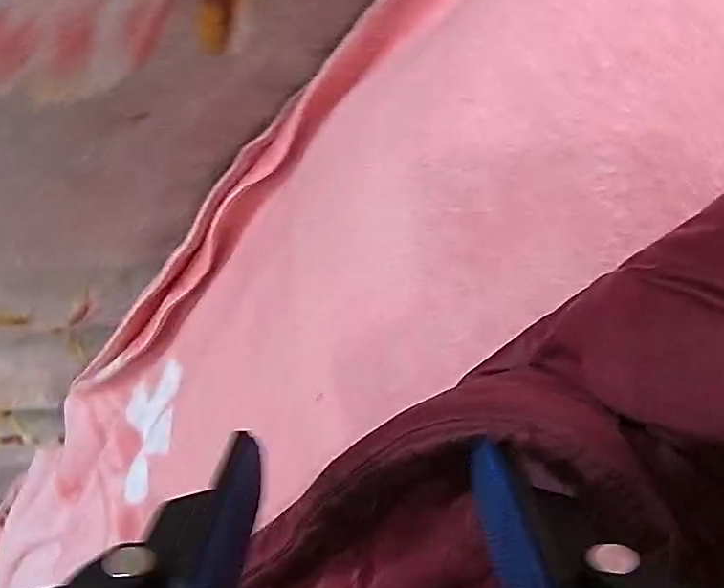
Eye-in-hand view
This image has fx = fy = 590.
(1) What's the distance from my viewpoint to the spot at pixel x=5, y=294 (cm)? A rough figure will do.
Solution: ~35 centimeters
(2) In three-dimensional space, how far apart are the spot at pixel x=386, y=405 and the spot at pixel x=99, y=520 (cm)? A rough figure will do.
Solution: ~35 centimeters
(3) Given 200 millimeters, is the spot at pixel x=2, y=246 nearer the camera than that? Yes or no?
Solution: no
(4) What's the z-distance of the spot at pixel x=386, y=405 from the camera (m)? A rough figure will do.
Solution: ~0.22 meters
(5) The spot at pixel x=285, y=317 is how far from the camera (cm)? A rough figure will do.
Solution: ~29 centimeters
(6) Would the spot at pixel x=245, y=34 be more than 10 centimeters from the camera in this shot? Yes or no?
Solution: yes
